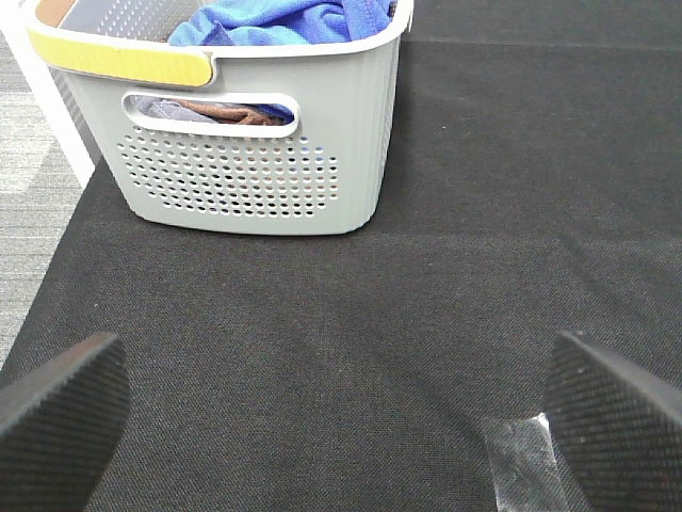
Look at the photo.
Query: Which is closest to the camera between pixel <247, 303> and the towel near <283, 20>?
Result: pixel <247, 303>
Query: I'd like the distance from the camera to pixel <189, 384>.
Result: 384 millimetres
Query: Estimate how far pixel <28, 280> lies from the towel near <283, 20> in the physical scene.
Result: 1067 millimetres
Query: How far is pixel <28, 280> from me, looking through this camera?
Result: 1306 millimetres
Query: Distance of pixel <107, 187> from the lens?
Result: 521 millimetres
Query: Please tell me the depth of pixel <459, 244> as seen from the camera.
Result: 467 millimetres
